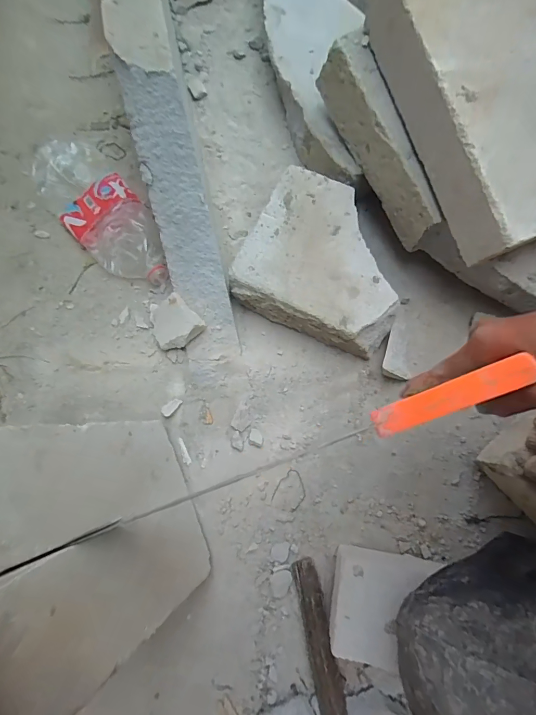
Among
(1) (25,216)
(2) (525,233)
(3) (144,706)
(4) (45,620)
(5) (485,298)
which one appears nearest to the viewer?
(4) (45,620)

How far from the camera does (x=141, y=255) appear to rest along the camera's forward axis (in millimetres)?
570

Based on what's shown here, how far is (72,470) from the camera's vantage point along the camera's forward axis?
0.33 metres

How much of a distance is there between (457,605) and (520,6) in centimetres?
58.9

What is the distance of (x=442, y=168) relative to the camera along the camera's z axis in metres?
0.42

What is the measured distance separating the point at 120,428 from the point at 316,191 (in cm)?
40.7

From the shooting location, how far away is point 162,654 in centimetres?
45.1

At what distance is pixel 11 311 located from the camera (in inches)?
22.40

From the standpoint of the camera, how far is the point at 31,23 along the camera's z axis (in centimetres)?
72.0

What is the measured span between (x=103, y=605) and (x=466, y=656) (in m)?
0.28

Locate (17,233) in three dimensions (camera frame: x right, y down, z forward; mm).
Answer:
(-403, -200, 604)

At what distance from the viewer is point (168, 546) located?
0.40 metres

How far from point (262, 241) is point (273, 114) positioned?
306 mm

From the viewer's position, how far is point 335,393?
1.745ft

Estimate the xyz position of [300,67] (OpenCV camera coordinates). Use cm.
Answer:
(5.0, -45.2, 58.4)

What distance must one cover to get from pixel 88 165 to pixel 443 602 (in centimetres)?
74.5

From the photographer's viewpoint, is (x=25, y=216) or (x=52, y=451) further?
(x=25, y=216)

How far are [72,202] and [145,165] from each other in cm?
19.1

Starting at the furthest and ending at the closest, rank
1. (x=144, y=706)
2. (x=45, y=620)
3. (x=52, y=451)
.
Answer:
(x=144, y=706), (x=52, y=451), (x=45, y=620)

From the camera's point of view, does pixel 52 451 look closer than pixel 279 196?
Yes

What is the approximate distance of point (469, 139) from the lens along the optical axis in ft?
1.24

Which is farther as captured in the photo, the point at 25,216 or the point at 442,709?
the point at 25,216

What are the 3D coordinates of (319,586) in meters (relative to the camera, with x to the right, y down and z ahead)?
(0.063, 0.281, 0.459)
